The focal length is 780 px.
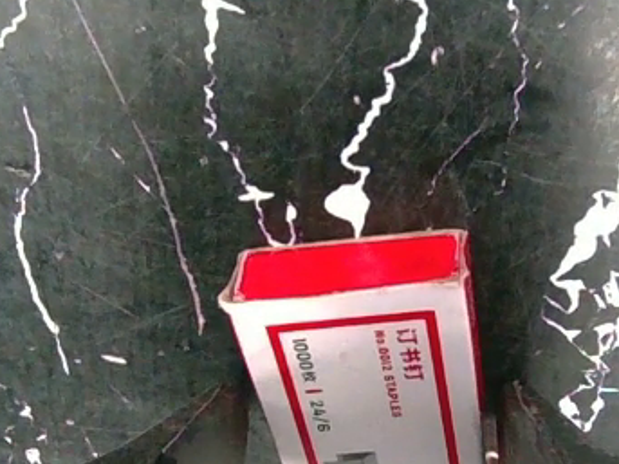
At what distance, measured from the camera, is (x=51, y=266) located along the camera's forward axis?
14.4 centimetres

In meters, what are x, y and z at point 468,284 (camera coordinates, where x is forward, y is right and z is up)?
(0.117, 0.024, -0.008)

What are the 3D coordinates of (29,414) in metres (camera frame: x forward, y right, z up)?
(0.165, -0.057, -0.038)

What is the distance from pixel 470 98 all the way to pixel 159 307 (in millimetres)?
67

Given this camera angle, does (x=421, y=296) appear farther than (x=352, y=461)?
No

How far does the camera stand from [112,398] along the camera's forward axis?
0.522 ft

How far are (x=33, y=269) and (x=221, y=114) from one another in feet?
0.156

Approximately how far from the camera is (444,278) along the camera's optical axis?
0.379 ft

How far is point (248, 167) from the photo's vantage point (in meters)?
0.128

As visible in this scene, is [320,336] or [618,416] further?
[618,416]

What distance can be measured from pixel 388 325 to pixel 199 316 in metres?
0.041

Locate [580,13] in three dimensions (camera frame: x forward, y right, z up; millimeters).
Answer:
(108, 38, 30)

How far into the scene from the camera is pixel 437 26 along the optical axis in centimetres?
11.2

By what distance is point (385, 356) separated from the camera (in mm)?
124

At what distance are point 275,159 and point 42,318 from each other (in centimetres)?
5.7

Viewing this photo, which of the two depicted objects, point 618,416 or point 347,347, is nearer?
point 347,347

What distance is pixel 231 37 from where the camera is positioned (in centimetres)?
11.8

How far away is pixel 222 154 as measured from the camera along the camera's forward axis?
0.418ft

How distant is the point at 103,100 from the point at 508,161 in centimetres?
6.3

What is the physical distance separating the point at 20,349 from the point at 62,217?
0.033 metres

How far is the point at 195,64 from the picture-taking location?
121mm
